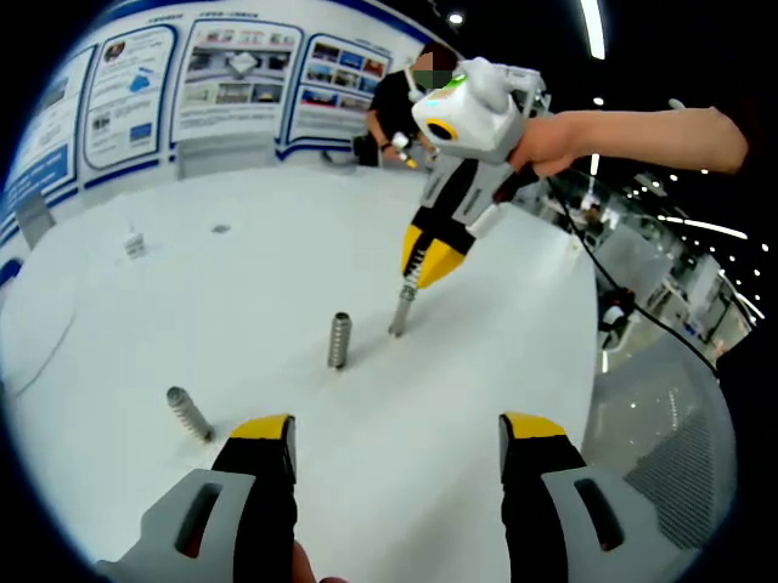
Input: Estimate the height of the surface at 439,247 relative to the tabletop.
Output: 10.8 centimetres
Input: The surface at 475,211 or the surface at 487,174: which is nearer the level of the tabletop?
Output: The surface at 475,211
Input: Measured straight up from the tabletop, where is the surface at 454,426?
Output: 0.0 centimetres
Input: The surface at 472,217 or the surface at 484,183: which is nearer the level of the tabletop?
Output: The surface at 472,217
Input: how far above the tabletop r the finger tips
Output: 7.3 centimetres
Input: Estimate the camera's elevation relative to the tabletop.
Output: 18.4 centimetres
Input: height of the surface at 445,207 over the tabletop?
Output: 13.3 centimetres
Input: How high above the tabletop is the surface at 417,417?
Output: 0.0 centimetres
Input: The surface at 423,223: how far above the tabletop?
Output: 11.5 centimetres
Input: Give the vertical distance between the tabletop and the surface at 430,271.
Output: 8.7 centimetres
